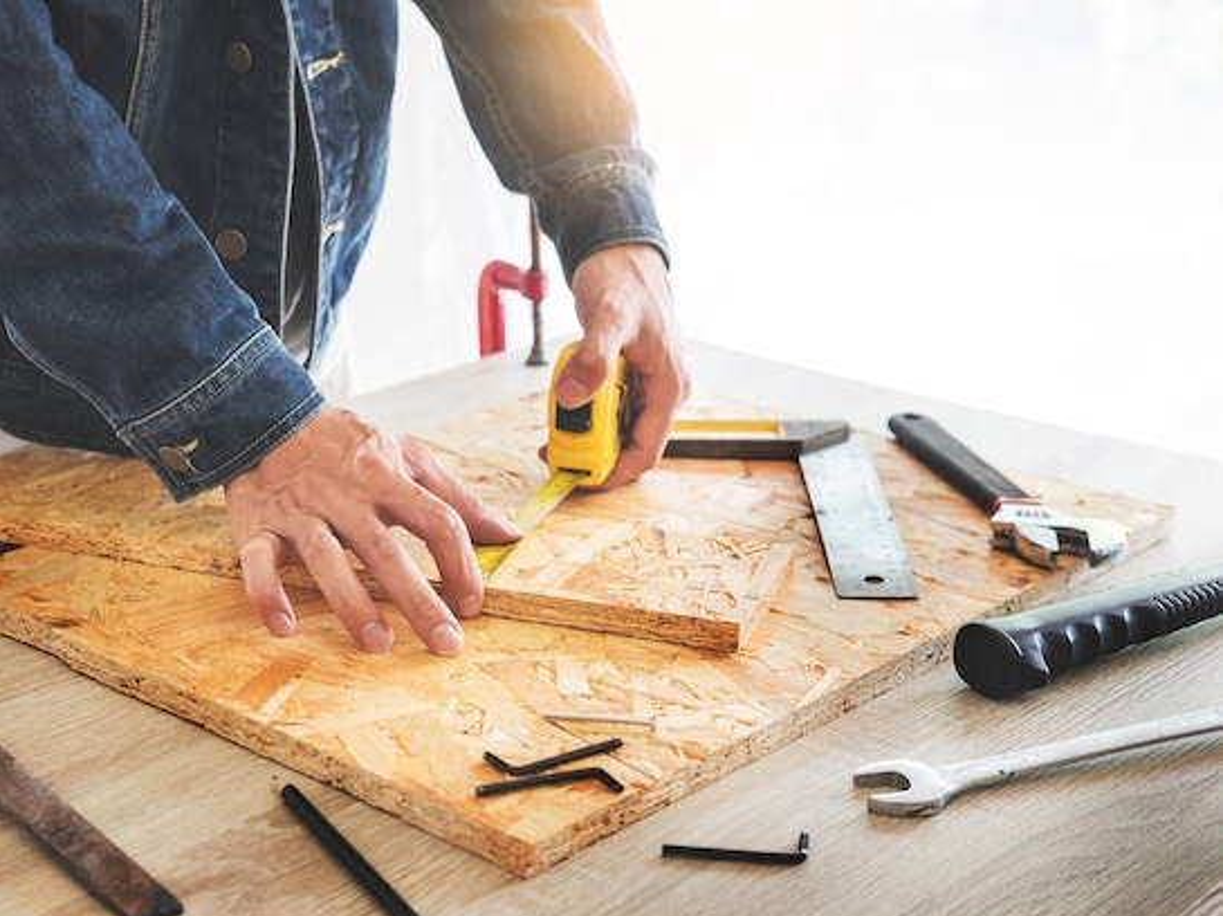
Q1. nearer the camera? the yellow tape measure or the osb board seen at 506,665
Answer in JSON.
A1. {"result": "osb board"}

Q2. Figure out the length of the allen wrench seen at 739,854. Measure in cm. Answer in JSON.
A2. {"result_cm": 7}

